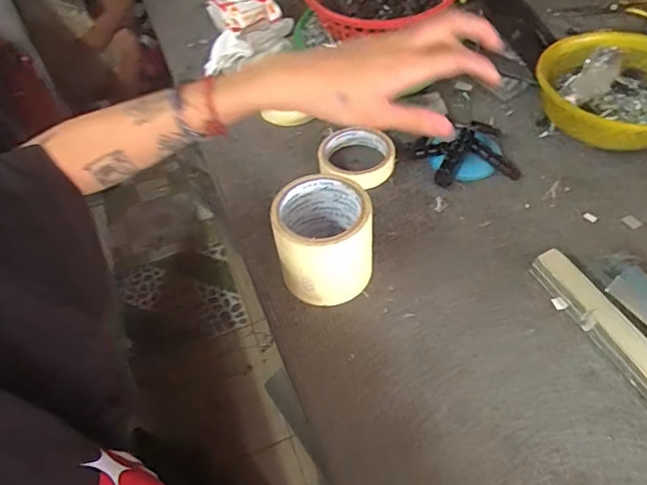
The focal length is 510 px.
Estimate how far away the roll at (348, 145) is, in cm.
63.3
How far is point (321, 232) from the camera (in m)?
0.462
